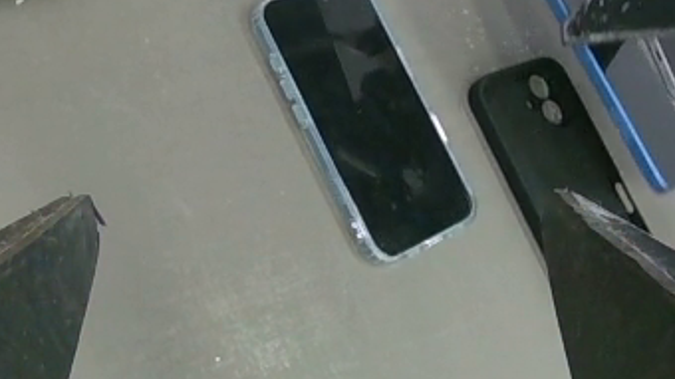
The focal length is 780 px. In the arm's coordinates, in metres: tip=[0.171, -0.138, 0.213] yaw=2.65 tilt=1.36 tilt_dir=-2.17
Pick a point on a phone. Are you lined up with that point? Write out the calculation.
Phone: at (366, 122)
Spot straight below the gripper: (107, 362)
Gap right in the image ≈ 0.115 m
Gap up in the image ≈ 0.128 m
Image right, in the arm's axes = (cos(yaw), sin(yaw)) = (cos(2.65), sin(2.65)) = (-0.882, 0.472)
Image up, in the arm's axes = (-sin(yaw), cos(yaw)) = (-0.472, -0.882)
Move = gap right × image right + gap up × image up = 0.115 × (-0.882, 0.472) + 0.128 × (-0.472, -0.882) = (-0.162, -0.059) m
Target = tip + move = (0.171, -0.138) + (-0.162, -0.059) = (0.009, -0.197) m
Distance to move = √((-0.162)² + (-0.059)²) = 0.172 m
Lined up (within 0.02 m)? 0.172 ≥ 0.02, so no
